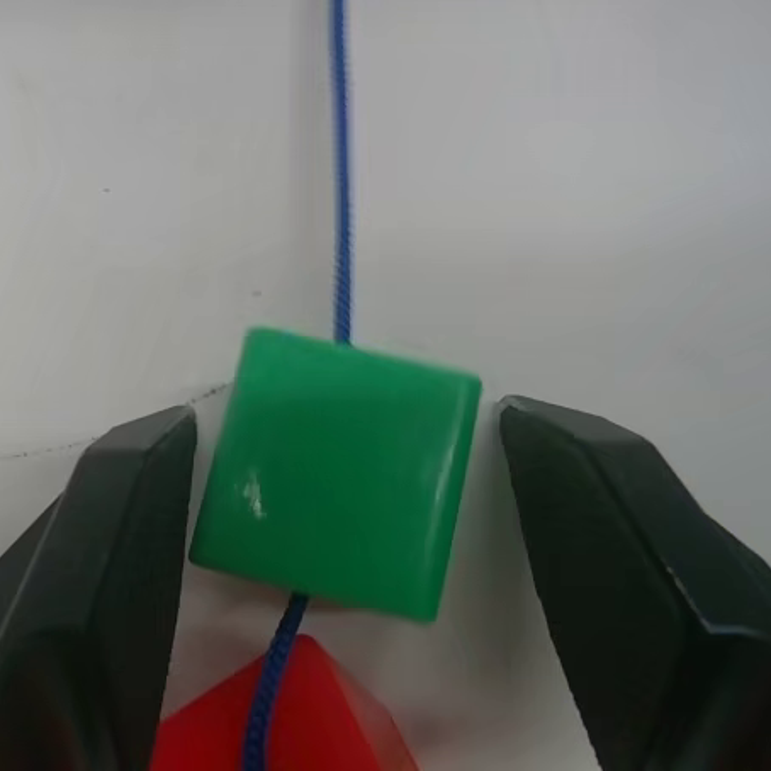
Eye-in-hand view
Prompt: Would pulling the red plastic block at 204,737 to the right bring it closer to the centre of the photo?
(a) yes
(b) no
Response: (a)

Prompt: Moving from the green block at 343,449 to the red plastic block at 204,737, does the horizontal pixel coordinate increase?
(a) yes
(b) no
Response: (b)

Prompt: Sliding a ruler held flat across the picture from its bottom edge upward, which of the green block at 343,449 or the red plastic block at 204,737 does the ruler reach first?
(a) the red plastic block
(b) the green block
Response: (a)

